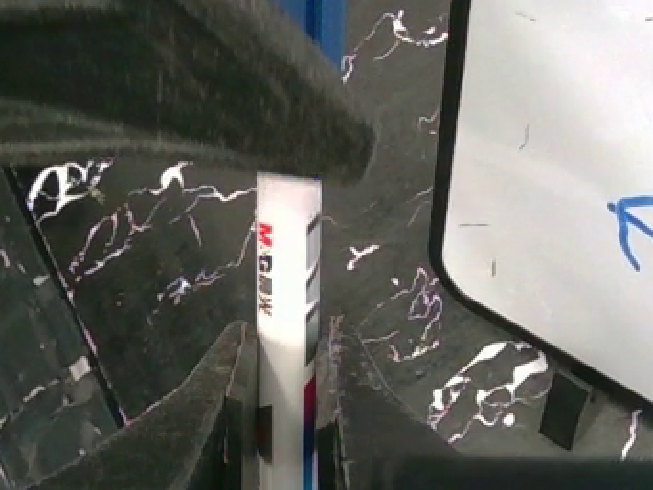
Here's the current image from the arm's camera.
The distance between the lens and the spot at (161, 73) is 0.093 m.
As for the spot at (583, 100) and the spot at (67, 360), the farther away is the spot at (67, 360).
From the viewpoint of this photo, the spot at (305, 360) is 0.133 m away.
From the lens, the spot at (60, 201) is about 0.420 m away.
The distance of the spot at (161, 81) from the spot at (60, 201) is about 0.345 m.
